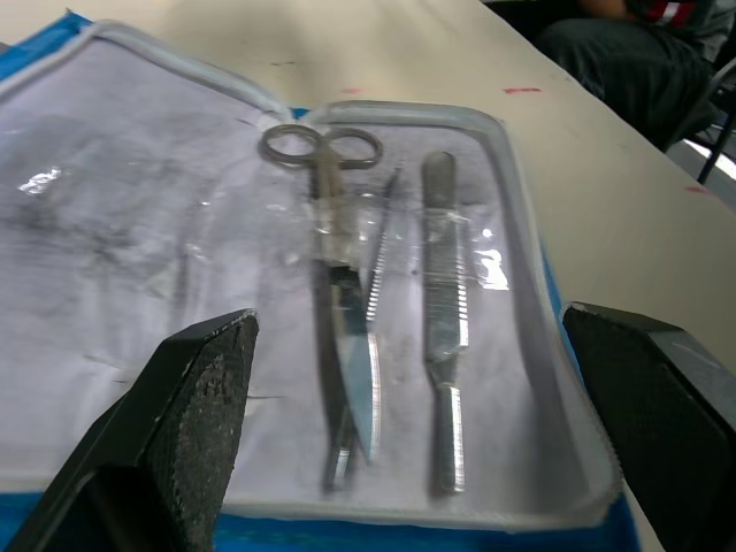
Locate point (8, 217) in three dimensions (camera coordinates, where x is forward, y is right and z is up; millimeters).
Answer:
(110, -90, 14)

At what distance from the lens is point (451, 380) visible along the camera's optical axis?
99 millimetres

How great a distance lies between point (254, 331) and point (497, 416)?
0.180 feet

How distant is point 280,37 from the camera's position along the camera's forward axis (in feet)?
0.871

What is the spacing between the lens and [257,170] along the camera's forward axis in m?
0.148

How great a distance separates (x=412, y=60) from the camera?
0.839 ft

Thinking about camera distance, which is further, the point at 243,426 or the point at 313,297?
the point at 313,297

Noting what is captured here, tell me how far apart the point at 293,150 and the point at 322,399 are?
99 mm

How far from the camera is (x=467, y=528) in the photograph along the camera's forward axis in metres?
0.078

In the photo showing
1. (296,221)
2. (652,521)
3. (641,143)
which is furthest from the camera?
(641,143)

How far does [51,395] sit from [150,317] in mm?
24

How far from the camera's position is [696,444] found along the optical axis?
61 millimetres

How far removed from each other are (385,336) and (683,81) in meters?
1.054

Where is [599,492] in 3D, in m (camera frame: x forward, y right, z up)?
(0.082, 0.043, -0.040)

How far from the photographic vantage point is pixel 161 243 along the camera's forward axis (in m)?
0.116

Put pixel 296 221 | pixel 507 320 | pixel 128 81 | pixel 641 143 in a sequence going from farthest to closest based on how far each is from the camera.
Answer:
1. pixel 641 143
2. pixel 128 81
3. pixel 296 221
4. pixel 507 320

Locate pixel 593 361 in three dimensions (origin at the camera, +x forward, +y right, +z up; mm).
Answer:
(86, 43, -17)

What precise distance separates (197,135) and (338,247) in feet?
0.230

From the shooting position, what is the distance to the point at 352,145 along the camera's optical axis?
6.58 inches

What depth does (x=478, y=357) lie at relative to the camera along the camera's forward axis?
0.104 meters

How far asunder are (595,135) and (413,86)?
89 mm

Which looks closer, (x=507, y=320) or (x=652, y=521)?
(x=652, y=521)
